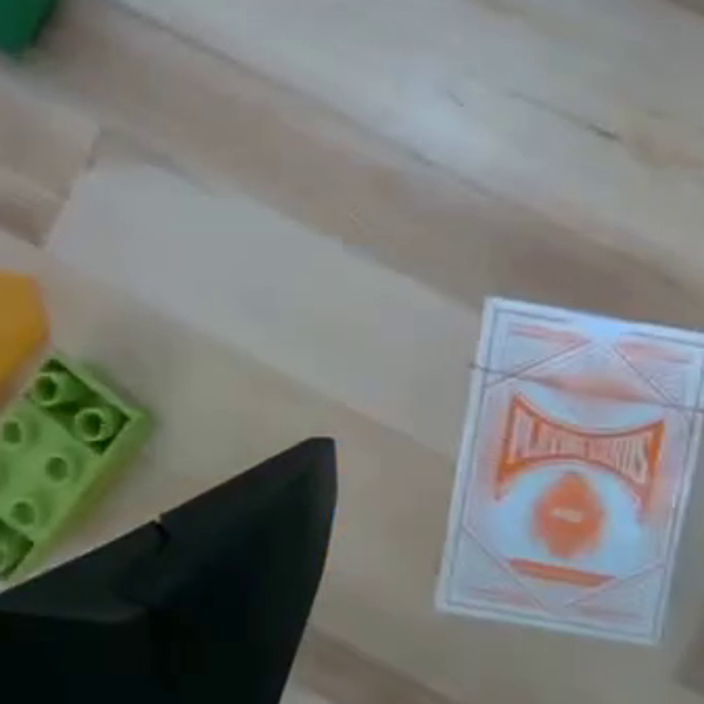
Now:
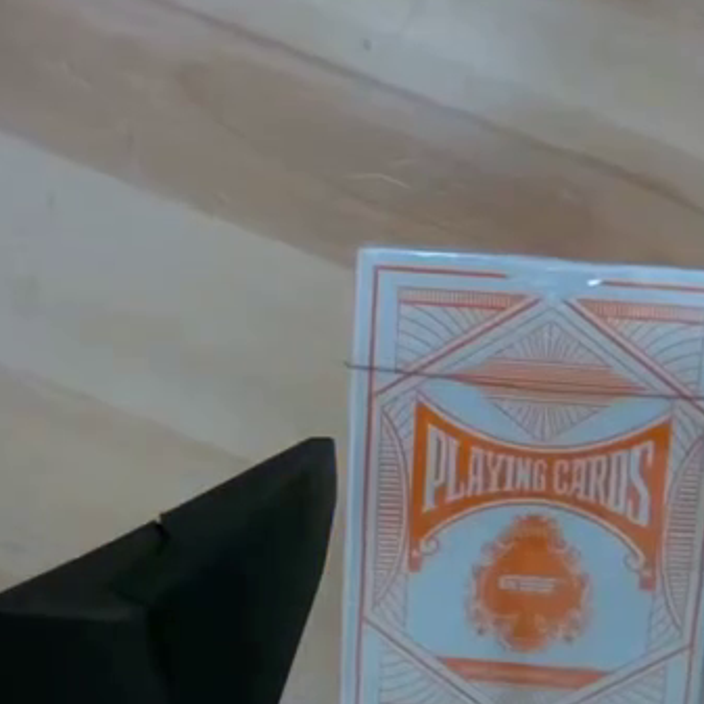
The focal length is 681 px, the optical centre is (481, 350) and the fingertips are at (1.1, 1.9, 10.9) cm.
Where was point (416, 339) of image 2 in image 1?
[516, 355]
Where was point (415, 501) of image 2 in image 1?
[503, 456]
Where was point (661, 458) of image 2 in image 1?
[656, 442]
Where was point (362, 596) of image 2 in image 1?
[462, 514]
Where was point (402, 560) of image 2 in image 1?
[490, 493]
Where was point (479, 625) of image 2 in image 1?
[534, 539]
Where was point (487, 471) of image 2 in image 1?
[549, 440]
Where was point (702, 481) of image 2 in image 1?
[680, 459]
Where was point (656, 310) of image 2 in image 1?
[662, 352]
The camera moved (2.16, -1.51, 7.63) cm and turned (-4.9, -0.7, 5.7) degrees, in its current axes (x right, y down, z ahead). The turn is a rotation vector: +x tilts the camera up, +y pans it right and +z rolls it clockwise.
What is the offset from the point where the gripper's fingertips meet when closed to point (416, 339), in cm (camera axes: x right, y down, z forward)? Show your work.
In image 1: (516, 355)
Lens distortion: small
Corrected for the turn = (516, 355) rotated by (4.9, 0.7, -5.7) degrees = (522, 293)
Parallax in x = 522 - 416 = 106 px
Pixels from centre = 522 - 481 = 41 px
Depth = (focal length * move right - pixels from centre * move ahead) / parallax = (681 * 2.16 - 41 * 7.63) / 106 = (1470.96 - 312.83) / 106 = 1158.13 / 106 = 10.9 cm
Right of the camera = (x - centre x) * depth / focal length = (416 - 481) * 10.9 / 681 = -1.0 cm
Down from the camera = (y - centre y) * depth / focal length = (339 - 350) * 10.9 / 681 = -0.2 cm
From the fingertips = (right, down, depth) - fingertips = (-1.0, -0.2, 10.9) - (1.1, 1.9, 10.9) = (-2.1, -2.1, 0.0) cm
Is that point where the fingertips would close? no
